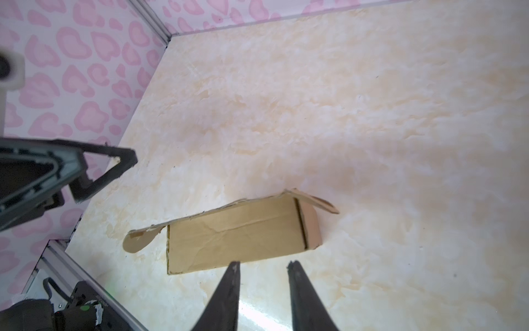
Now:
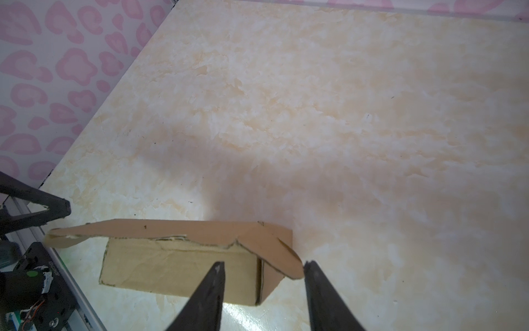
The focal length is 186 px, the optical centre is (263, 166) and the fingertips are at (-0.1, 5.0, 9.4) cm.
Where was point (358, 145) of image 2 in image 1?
[356, 124]
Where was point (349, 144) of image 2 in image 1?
[349, 124]
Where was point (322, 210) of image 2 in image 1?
[338, 185]
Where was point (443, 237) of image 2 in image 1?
[449, 181]
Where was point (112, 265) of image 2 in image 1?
[176, 257]
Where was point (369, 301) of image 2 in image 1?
[398, 253]
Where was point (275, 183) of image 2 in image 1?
[291, 173]
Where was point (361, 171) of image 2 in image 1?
[364, 145]
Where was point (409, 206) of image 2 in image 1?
[413, 163]
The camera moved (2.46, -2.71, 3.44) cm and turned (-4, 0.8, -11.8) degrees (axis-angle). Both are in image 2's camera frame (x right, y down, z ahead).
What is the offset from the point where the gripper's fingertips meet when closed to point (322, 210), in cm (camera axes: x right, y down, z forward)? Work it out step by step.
Same point in image 1: (338, 185)
Lens distortion: small, but non-square pixels can throw off triangulation
Estimated depth ≈ 27.4 cm
Right of the camera ≈ 8.8 cm
Down from the camera ≈ 6.0 cm
Offset = (right, down, depth) - fingertips = (8.8, 6.0, 27.4) - (-0.1, 5.0, 9.4) = (8.9, 1.0, 18.0) cm
Would the fingertips close on that exact spot? no
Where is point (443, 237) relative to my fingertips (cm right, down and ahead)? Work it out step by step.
Same point in image 1: (449, 181)
Lens distortion: small, but non-square pixels can throw off triangulation
Estimated depth ≈ 22.5 cm
Right of the camera ≈ 21.9 cm
Down from the camera ≈ 8.0 cm
Offset = (right, down, depth) - fingertips = (21.9, 8.0, 22.5) - (-0.1, 5.0, 9.4) = (22.0, 3.0, 13.1) cm
Would the fingertips close on that exact spot? no
